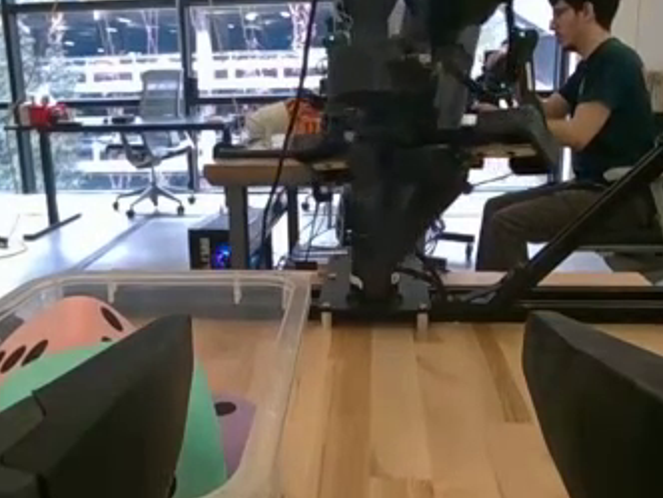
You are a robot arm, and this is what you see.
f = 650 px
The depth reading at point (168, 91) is 4.19 metres.
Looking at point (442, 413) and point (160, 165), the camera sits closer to point (442, 413).
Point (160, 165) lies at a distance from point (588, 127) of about 2.95 metres.
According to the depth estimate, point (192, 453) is 0.23 metres from the camera.
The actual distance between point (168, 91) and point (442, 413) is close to 4.00 metres.
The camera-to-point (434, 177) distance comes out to 0.41 metres.
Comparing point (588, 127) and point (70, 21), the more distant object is point (70, 21).
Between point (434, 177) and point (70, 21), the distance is 4.49 metres.
